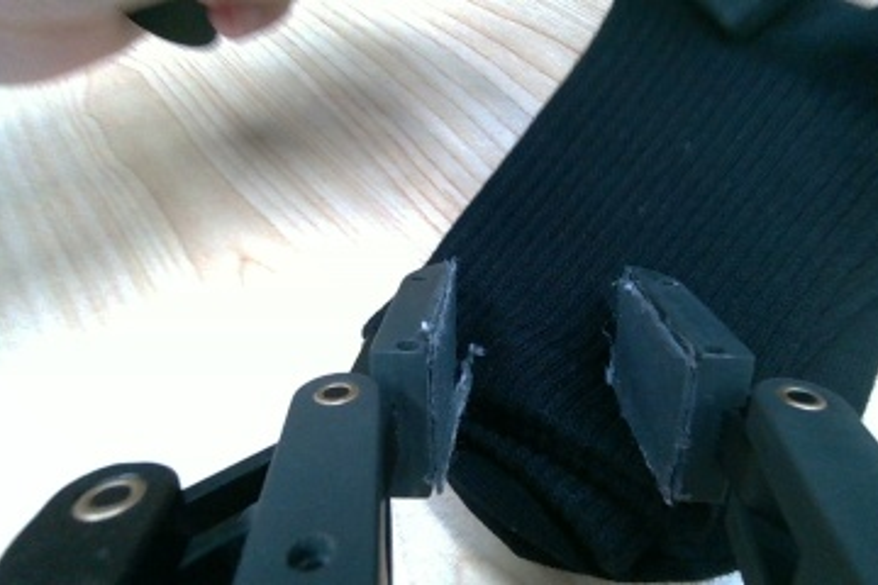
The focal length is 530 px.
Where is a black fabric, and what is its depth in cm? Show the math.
Position in the image: (769, 164)
Endpoints: (543, 110), (877, 363)
Size in pixels = √((877 − 543)² + (363 − 110)²) = 419 px
Real size ≈ 9.1 cm
Depth = focal length × real size ÷ size in pixels = 530 × 9.1 ÷ 419 = 11.5 cm
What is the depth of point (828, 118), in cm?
12.0
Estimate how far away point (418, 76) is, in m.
0.181
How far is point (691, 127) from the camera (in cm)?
12.5
